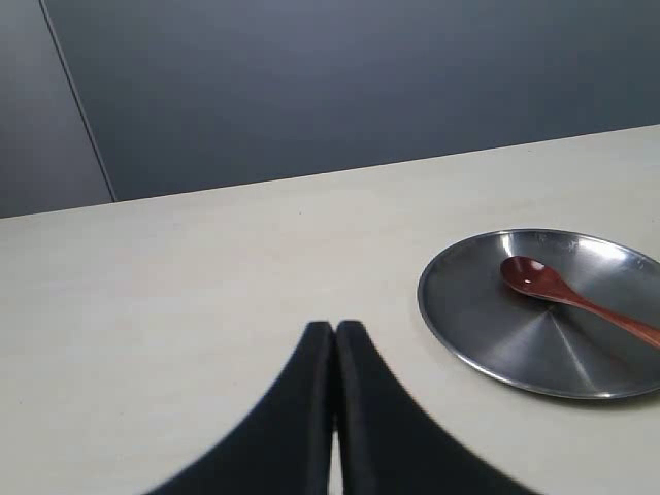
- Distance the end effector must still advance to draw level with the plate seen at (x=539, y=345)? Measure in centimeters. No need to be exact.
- 21 centimeters
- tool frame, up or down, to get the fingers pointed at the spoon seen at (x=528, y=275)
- Down
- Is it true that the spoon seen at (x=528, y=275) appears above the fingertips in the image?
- Yes
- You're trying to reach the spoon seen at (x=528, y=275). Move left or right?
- Right
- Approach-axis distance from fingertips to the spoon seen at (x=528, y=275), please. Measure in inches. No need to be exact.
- 11 inches
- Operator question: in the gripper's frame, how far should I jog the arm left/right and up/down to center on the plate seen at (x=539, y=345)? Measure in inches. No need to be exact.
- 6 inches right / 5 inches down
